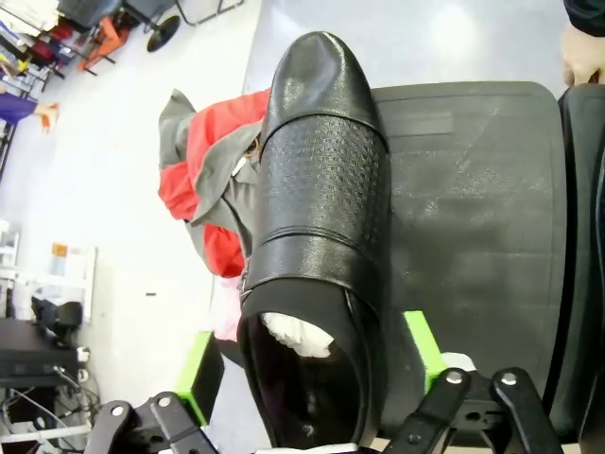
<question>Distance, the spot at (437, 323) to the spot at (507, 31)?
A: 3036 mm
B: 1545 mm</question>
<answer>B: 1545 mm</answer>
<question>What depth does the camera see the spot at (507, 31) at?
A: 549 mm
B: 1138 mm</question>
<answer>B: 1138 mm</answer>
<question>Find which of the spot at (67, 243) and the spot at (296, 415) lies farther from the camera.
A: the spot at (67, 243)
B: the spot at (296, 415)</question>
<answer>A: the spot at (67, 243)</answer>
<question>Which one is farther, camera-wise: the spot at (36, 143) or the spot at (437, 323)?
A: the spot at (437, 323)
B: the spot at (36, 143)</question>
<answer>B: the spot at (36, 143)</answer>
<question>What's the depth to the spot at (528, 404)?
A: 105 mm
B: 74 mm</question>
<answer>B: 74 mm</answer>
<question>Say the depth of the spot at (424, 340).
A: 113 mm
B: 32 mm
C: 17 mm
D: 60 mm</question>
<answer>A: 113 mm</answer>
